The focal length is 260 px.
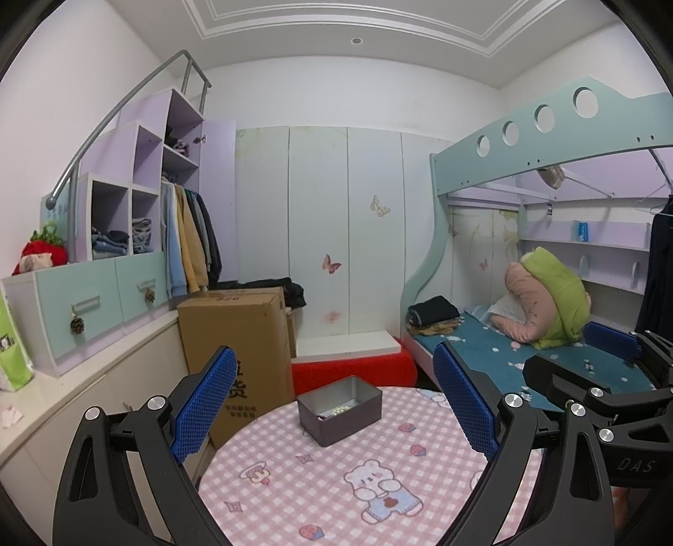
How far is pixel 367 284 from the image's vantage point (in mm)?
1787

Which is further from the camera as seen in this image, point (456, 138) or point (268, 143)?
point (456, 138)

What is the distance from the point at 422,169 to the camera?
67.09 inches

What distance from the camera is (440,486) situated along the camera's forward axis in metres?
0.274

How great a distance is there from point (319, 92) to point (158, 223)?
144.7cm

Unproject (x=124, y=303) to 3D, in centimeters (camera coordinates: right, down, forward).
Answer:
(-77.5, 9.0, 73.9)

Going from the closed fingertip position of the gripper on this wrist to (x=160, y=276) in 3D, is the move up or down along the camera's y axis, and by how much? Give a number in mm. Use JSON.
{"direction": "up", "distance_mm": 50}

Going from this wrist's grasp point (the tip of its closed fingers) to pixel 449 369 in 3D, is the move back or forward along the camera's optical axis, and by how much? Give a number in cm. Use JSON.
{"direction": "back", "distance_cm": 3.7}

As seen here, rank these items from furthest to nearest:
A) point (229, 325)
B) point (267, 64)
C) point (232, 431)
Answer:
point (267, 64), point (232, 431), point (229, 325)

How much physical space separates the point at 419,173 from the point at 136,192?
5.781 feet

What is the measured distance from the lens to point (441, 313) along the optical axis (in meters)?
1.582

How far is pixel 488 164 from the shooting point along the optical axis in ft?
3.491

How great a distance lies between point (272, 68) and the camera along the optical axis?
1485 mm

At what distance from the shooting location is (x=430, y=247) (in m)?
1.784

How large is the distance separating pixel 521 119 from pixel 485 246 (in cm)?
123.7

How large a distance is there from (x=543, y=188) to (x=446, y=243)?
1012mm

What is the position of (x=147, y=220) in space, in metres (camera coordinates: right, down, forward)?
(-0.877, -0.281, 0.985)

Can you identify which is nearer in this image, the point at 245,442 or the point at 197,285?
the point at 245,442

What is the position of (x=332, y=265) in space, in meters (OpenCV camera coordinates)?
(0.000, -0.095, 1.743)

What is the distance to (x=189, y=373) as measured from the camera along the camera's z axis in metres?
1.035

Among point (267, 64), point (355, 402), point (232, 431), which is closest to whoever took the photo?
point (355, 402)

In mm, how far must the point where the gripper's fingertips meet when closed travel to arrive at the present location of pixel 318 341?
1612

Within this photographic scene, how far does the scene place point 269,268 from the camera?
5.573ft

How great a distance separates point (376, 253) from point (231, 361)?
1.701 metres

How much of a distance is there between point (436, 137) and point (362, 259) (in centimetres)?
114.6

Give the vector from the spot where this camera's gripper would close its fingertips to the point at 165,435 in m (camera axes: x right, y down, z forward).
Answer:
(-0.051, 0.013, -0.074)
